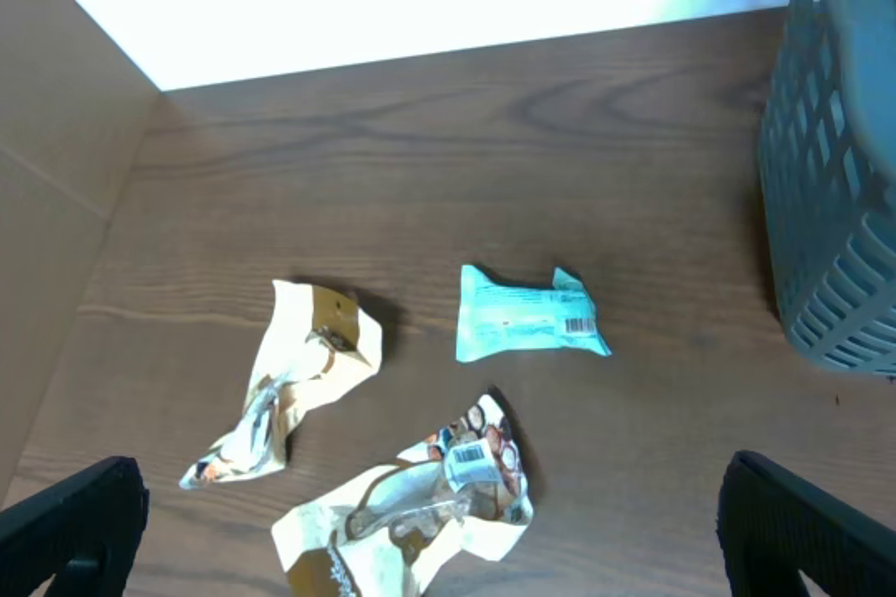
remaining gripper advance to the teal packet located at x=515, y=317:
319 mm
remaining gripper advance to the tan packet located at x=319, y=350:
337 mm
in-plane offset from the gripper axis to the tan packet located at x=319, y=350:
left 70 mm; down 178 mm
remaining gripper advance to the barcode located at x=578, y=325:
304 mm
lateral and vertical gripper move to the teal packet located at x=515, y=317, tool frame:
right 95 mm; down 136 mm
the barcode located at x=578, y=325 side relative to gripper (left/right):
right
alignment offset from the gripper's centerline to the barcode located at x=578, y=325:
right 142 mm; down 135 mm
